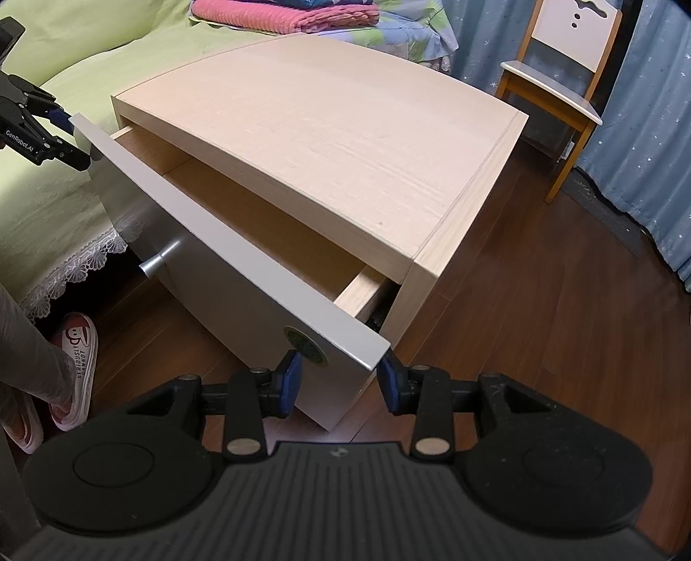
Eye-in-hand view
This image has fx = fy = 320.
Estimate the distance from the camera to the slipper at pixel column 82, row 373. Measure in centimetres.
46.9
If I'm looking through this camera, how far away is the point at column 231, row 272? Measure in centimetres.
12.8
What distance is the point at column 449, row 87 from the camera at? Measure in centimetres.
33.0
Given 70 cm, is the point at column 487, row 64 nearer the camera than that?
no
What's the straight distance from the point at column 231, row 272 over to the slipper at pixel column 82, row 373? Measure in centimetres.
61.0
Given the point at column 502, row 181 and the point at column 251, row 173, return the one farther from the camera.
point at column 502, row 181
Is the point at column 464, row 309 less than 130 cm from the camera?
yes
